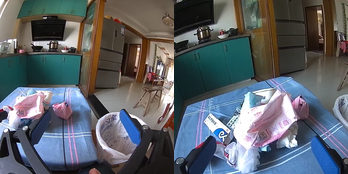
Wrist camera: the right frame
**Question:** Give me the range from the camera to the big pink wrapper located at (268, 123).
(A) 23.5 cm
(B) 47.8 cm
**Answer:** A

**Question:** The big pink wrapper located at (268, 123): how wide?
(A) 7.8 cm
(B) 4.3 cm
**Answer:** A

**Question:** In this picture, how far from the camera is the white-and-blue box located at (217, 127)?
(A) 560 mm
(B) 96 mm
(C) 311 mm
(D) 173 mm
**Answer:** C

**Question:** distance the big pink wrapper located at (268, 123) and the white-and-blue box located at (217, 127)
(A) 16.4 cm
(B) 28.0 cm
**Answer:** A

